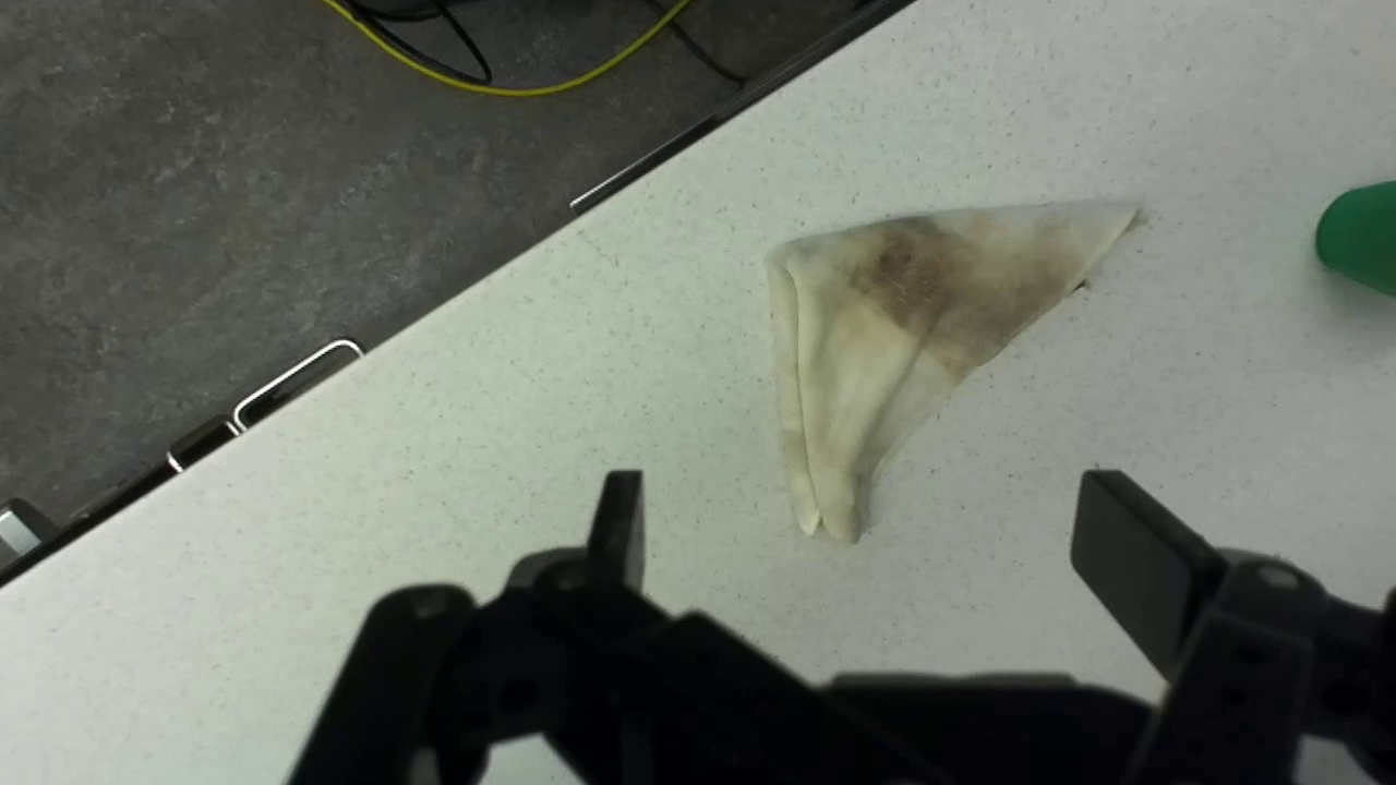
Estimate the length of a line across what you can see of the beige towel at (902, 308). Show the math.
Actual span ≈ 12.9 cm
Edge pixels: (817, 234), (973, 371)
Span in the image = √((973 − 817)² + (371 − 234)²) = 208 px
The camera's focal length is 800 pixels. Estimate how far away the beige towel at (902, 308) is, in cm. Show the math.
Distance from the camera = focal length × actual span ÷ span in the image = 800 × 12.9 ÷ 208 = 49.6 cm
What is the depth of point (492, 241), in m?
1.364
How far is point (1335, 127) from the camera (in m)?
0.467
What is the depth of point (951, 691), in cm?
9.5
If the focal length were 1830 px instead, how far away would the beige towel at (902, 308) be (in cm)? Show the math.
Distance from the camera = focal length × actual span ÷ span in the image = 1830 × 12.9 ÷ 208 = 113.5 cm
